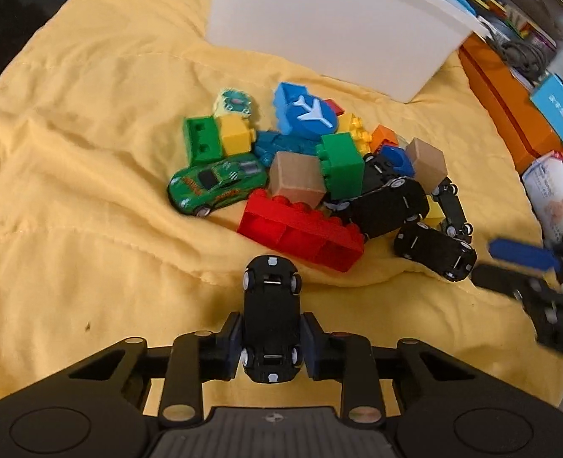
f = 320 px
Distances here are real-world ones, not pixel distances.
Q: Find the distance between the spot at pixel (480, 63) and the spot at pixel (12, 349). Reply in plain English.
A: The actual distance between the spot at pixel (480, 63) and the spot at pixel (12, 349) is close to 67.9 cm.
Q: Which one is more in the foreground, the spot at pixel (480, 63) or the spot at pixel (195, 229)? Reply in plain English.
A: Between the spot at pixel (480, 63) and the spot at pixel (195, 229), the lens is nearest to the spot at pixel (195, 229).
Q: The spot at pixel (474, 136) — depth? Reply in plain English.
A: The camera is separated from the spot at pixel (474, 136) by 33.8 cm.
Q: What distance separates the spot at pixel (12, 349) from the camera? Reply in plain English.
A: Relative to the camera, the spot at pixel (12, 349) sits at a depth of 10.0 cm.
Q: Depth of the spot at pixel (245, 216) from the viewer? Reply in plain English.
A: The camera depth at the spot at pixel (245, 216) is 16.8 cm.
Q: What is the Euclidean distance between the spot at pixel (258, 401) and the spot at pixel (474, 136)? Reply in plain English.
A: Between the spot at pixel (258, 401) and the spot at pixel (474, 136), the distance is 39.0 cm.
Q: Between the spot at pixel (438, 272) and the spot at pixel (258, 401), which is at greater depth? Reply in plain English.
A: Between the spot at pixel (438, 272) and the spot at pixel (258, 401), the greater distance from the camera belongs to the spot at pixel (438, 272).
